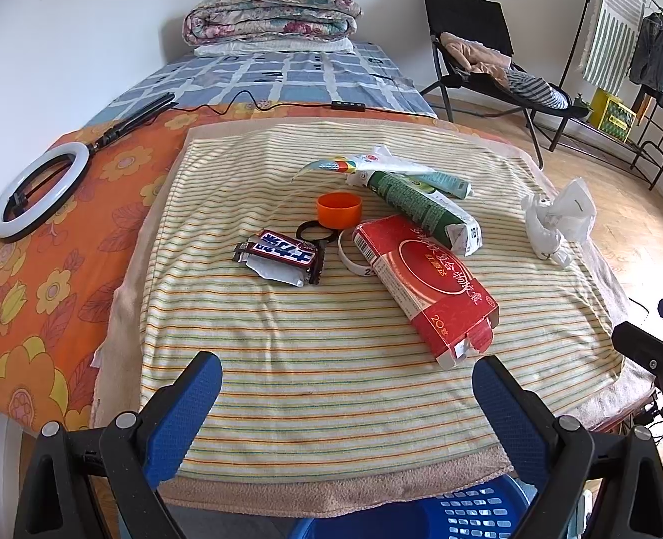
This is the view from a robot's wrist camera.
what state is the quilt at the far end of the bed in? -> folded up
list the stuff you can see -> A red box, a green tube-like package, an orange ring-shaped item, a candy-style wrapper, a crumpled white bag, a ring light, a blue basket, a folding chair and a bed with a quilt.
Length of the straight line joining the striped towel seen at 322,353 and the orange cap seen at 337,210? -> 5.3 inches
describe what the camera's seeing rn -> Two gripper arms reach toward a striped cloth with assorted packaging on it, in a room with a bed, a ring light and a folding chair.
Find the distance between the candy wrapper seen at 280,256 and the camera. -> 10.9 inches
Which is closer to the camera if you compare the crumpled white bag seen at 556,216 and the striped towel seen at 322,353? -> The striped towel
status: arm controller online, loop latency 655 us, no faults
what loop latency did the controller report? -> 655 us
